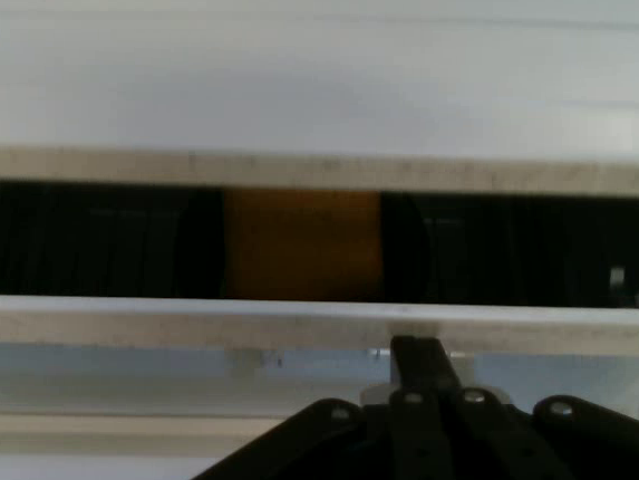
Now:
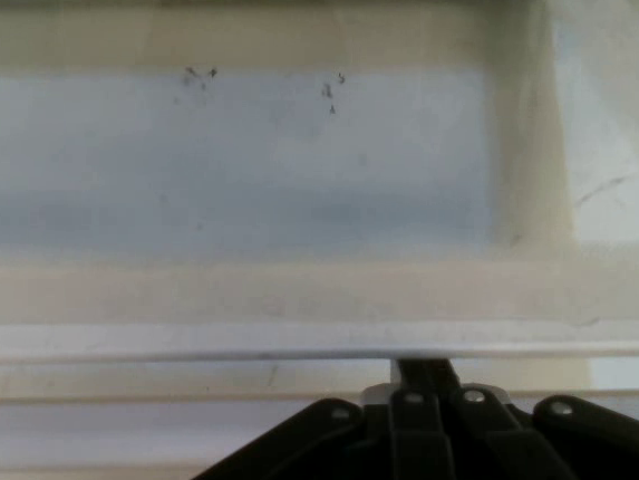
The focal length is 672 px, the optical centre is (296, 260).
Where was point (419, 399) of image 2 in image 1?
on the gripper
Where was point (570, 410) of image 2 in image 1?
on the gripper
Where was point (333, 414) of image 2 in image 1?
on the gripper
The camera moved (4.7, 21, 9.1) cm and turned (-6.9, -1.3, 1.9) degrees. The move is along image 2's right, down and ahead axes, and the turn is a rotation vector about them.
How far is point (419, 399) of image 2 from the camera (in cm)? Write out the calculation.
Match in image 1: it moves with the camera, so can't triangulate
Estimated depth ≈ 13.6 cm
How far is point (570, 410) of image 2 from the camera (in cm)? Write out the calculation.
Match in image 1: it moves with the camera, so can't triangulate
Estimated depth ≈ 13.4 cm
